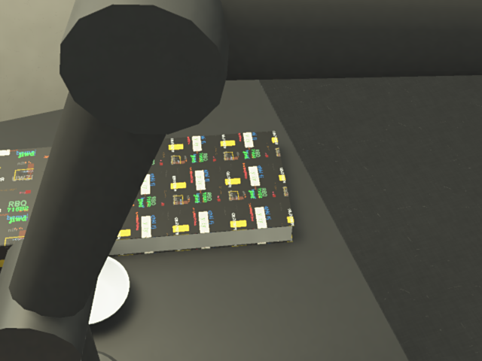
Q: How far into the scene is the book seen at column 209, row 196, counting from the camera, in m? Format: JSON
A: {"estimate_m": 0.780}
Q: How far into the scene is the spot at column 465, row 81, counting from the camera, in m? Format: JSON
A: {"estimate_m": 2.126}
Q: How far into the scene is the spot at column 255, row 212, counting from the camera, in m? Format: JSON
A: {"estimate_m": 0.764}
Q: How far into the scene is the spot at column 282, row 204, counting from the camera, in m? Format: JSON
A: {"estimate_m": 0.772}
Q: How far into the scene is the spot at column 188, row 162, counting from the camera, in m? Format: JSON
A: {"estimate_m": 0.816}
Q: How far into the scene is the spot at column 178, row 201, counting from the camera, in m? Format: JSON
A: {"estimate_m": 0.775}
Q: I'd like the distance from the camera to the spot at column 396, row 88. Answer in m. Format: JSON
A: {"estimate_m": 2.103}
